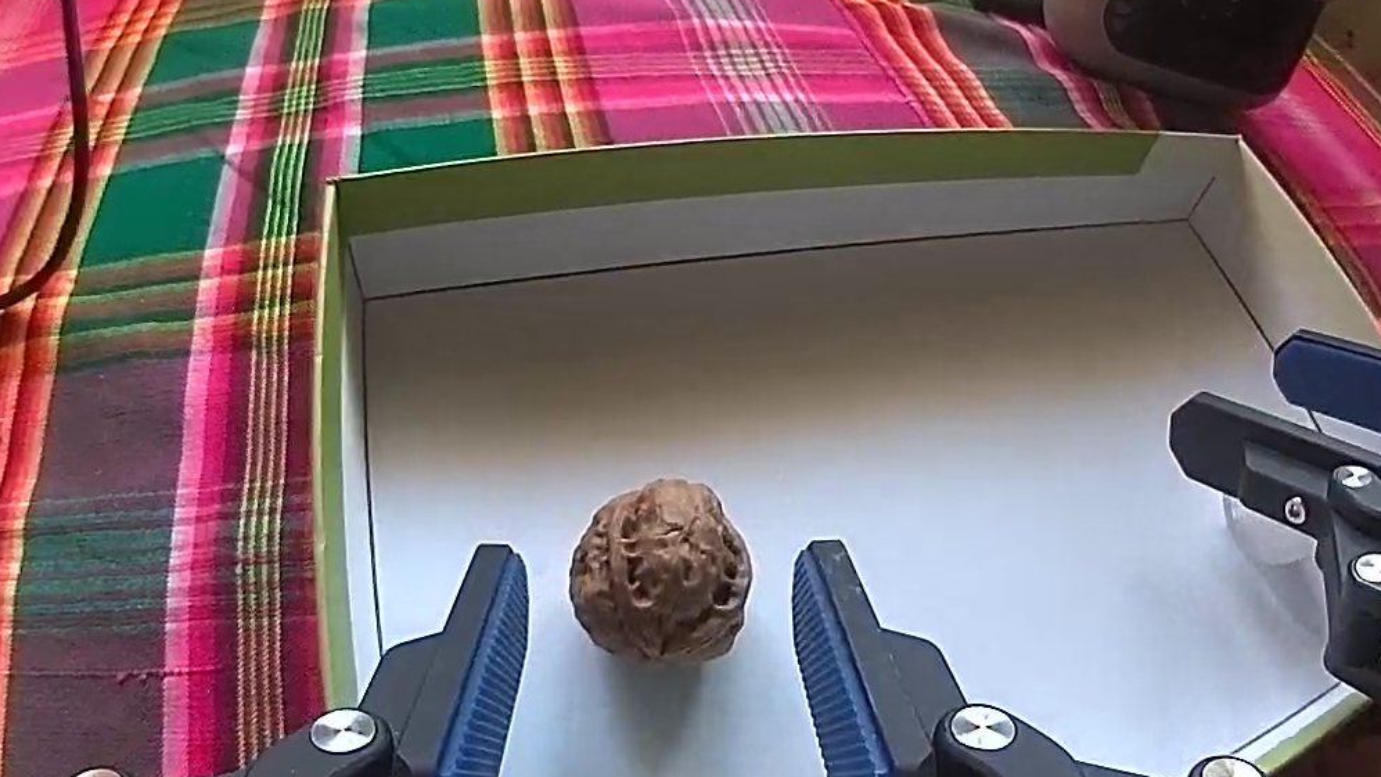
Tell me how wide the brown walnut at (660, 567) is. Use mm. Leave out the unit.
27

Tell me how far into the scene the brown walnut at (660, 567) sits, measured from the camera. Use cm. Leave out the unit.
12.2

